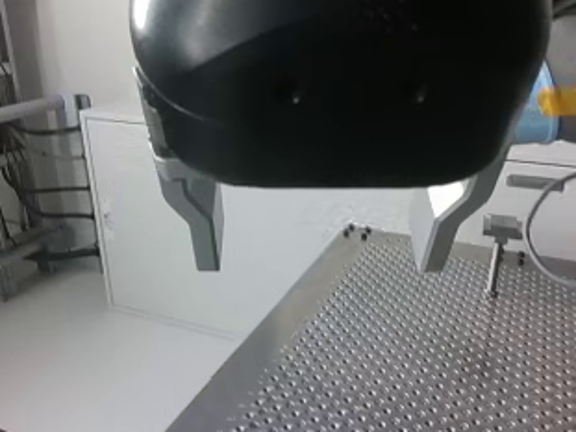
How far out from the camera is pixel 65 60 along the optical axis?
196.4cm

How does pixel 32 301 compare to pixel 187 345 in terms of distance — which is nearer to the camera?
pixel 187 345

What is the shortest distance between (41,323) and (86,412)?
53.6 centimetres

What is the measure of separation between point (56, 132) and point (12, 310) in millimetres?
665

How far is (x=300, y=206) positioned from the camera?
1.54 meters

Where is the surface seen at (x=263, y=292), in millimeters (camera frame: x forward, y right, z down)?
(1702, -73, 231)

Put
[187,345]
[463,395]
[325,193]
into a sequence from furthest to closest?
[187,345] > [325,193] > [463,395]

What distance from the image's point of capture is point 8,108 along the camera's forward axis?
193.1 cm

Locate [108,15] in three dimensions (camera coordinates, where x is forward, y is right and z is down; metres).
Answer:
(1.825, -0.578, -0.643)

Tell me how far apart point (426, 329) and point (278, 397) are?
22.0 centimetres

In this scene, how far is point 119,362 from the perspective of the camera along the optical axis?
172.2 cm

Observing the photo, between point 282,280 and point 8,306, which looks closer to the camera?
point 282,280

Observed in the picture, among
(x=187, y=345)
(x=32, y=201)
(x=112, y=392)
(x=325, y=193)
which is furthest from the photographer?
(x=32, y=201)

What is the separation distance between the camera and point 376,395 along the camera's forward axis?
56.6 cm

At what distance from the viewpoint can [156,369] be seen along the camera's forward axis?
1.69 m

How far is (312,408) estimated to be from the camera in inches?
21.58

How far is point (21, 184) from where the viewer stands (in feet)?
7.07

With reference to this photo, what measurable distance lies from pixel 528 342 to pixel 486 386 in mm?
111

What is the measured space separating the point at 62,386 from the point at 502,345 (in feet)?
4.51

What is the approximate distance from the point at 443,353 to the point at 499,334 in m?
0.09

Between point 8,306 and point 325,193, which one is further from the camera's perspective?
point 8,306

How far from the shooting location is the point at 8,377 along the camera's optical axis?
5.442 feet

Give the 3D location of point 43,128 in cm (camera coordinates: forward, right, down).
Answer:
(209.2, -90.9, -32.3)
